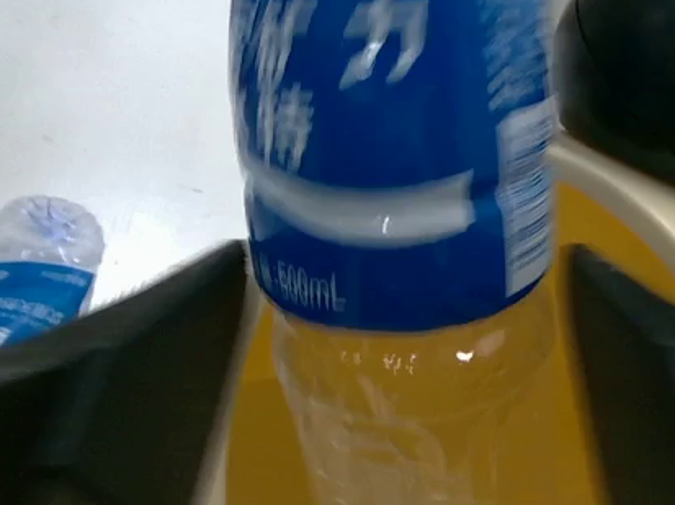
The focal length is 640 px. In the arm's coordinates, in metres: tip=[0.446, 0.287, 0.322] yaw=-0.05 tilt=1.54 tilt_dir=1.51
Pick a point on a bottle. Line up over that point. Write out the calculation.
Bottle: at (435, 224)
Where the gripper would land: (158, 499)
Offset right in the picture ≈ -0.013 m (measured in the arm's xy plane; from this camera angle, the point appears right of the landing spot)
Offset up in the picture ≈ -0.019 m (measured in the arm's xy plane; from this camera angle, the point appears above the landing spot)
Picture right, in the arm's axes = (cos(yaw), sin(yaw)) = (cos(-0.05), sin(-0.05)) = (0.999, -0.050)
Picture up, in the arm's axes = (-sin(yaw), cos(yaw)) = (0.050, 0.999)
Move = offset right × picture right + offset up × picture up = -0.013 × (0.999, -0.050) + (-0.019) × (0.050, 0.999) = (-0.014, -0.018) m
Target = tip + move = (0.446, 0.287) + (-0.014, -0.018) = (0.432, 0.269) m
Length of the move = √((-0.014)² + (-0.018)²) = 0.023 m
Lined up before the move (within 0.02 m)? 0.023 ≥ 0.02, so no
